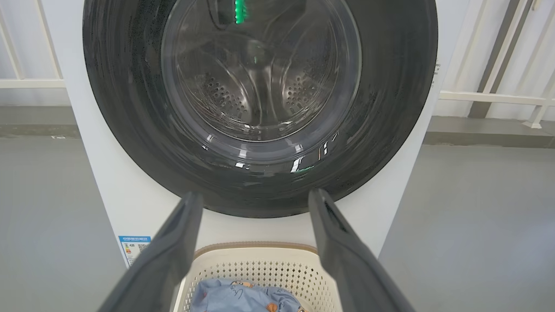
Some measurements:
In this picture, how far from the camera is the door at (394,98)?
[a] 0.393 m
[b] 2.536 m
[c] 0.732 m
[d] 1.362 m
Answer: [a] 0.393 m
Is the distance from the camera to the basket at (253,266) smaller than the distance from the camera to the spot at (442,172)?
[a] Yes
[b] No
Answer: [a] Yes
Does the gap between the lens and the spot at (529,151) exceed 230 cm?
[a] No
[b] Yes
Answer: [a] No
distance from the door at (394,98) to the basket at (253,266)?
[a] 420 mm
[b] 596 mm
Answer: [a] 420 mm
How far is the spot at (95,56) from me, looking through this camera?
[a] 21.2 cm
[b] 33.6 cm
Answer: [b] 33.6 cm
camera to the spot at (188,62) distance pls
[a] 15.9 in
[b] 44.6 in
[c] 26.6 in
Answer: [a] 15.9 in
